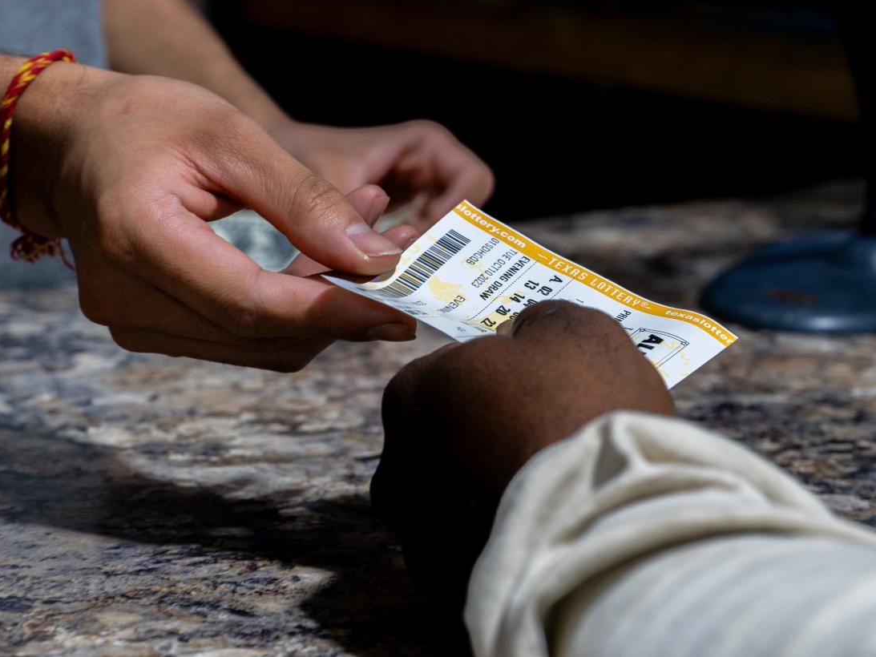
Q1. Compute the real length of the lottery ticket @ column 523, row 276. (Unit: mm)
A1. 122

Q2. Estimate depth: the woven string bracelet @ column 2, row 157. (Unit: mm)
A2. 577

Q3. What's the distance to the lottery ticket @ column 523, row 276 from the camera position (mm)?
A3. 543

